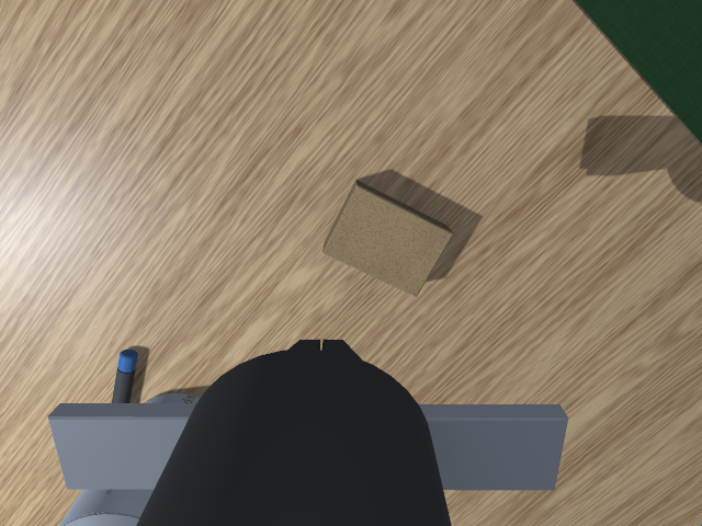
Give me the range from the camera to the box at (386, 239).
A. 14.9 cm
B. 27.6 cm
B
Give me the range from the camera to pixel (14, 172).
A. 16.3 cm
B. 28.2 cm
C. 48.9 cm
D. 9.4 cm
B
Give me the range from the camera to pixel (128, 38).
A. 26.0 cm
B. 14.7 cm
A
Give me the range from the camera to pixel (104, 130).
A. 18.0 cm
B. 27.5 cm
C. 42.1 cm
B
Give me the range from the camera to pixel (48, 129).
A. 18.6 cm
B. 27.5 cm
B
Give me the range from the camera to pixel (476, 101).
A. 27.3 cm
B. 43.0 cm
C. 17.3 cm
A
